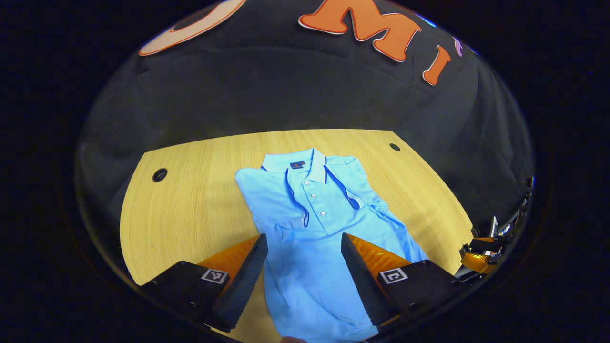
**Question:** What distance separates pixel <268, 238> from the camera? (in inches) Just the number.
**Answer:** 9.4

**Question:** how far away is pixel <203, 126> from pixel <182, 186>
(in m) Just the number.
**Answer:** 0.193

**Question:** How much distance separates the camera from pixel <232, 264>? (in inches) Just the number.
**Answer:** 3.3

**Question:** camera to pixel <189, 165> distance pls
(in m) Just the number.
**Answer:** 0.318

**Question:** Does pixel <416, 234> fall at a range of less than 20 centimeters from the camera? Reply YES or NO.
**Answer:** NO

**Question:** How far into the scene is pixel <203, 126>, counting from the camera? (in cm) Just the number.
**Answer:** 33.6

